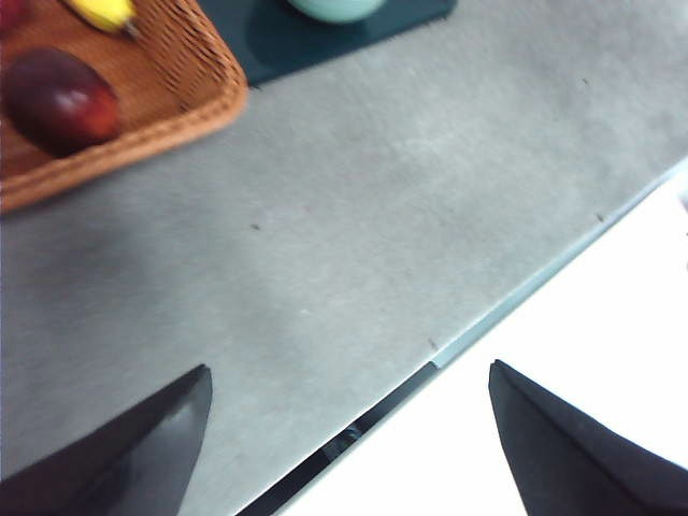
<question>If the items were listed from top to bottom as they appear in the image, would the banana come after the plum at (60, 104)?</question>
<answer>no</answer>
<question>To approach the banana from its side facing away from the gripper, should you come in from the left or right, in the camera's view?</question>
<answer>left</answer>
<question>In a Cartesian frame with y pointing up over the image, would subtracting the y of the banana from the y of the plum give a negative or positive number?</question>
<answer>negative</answer>
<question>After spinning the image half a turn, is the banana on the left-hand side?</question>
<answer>no</answer>
